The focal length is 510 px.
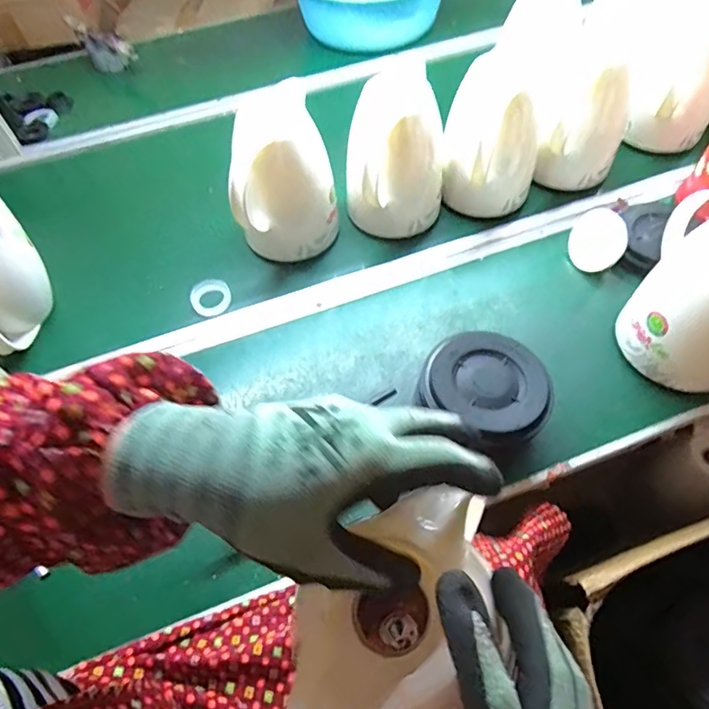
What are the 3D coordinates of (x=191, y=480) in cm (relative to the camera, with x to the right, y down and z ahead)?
(-7.4, 5.7, 23.1)

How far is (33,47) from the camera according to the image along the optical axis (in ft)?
3.439

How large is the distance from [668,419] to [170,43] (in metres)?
1.089

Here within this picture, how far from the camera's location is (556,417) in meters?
0.629

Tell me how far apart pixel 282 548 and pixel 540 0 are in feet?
3.135

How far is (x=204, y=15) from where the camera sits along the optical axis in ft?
4.140

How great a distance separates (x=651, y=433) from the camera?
24.54 inches

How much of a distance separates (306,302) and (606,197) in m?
0.528

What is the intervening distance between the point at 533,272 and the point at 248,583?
1.903ft

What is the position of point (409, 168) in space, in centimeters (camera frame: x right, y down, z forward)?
(7.7, -25.9, 70.9)

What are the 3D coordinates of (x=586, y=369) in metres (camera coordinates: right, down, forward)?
(0.304, 0.020, 0.667)

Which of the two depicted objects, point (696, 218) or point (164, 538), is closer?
point (164, 538)

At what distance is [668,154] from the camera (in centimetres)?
90.7

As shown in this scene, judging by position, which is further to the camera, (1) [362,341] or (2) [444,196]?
(2) [444,196]

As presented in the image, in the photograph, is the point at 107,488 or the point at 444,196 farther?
the point at 444,196

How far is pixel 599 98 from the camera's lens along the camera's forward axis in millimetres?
730

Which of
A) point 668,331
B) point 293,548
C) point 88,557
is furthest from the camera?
point 668,331

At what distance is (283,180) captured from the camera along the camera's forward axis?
669 mm

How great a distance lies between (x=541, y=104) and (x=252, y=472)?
3.055 ft

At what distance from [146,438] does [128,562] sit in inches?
3.43

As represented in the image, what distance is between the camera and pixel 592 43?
87.6cm

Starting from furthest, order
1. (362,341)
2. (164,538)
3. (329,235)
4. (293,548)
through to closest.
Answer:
(329,235) → (362,341) → (164,538) → (293,548)

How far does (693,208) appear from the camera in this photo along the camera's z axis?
24.22 inches
